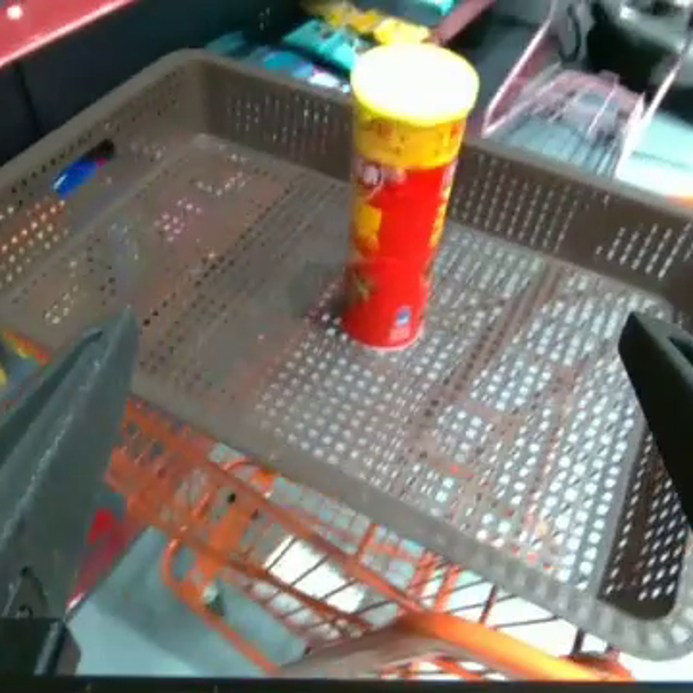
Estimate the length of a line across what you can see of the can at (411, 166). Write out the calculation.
Physical span: about 21.0 cm
Endpoints: (406, 346), (416, 44)
Span in the image = sqrt((416 - 406)^2 + (346 - 44)^2) = 302 px
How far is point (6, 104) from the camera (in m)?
0.84
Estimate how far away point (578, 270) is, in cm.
54.6
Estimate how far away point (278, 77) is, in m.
0.57
